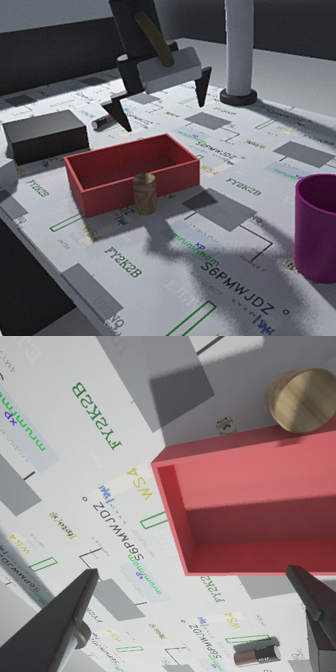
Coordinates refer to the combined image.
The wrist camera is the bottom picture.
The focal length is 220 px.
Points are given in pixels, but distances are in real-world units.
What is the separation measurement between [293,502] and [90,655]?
0.50 metres

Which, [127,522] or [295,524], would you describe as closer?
[295,524]

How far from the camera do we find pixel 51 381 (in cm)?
18.9

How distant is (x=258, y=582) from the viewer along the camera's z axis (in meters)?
0.24

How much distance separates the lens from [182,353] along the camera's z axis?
0.15 metres

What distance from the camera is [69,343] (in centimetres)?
17.0

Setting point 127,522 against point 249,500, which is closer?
point 249,500

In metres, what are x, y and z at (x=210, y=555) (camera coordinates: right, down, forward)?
(0.044, 0.052, 0.215)

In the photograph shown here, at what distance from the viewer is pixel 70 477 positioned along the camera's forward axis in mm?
236

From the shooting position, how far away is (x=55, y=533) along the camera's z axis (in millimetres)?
289

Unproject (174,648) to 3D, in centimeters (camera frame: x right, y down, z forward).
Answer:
(1.2, 24.5, 36.5)

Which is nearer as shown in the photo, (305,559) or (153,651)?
(305,559)

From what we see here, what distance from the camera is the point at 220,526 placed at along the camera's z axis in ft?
0.71

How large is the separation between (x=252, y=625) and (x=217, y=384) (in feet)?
0.96

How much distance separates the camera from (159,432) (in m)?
0.19

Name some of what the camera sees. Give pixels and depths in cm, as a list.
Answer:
- cylinder (303, 398): 10.7 cm
- tray (288, 498): 18.3 cm
- battery (257, 656): 29.4 cm

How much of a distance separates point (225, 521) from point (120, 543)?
0.13 meters

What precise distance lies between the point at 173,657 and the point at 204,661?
0.06 metres
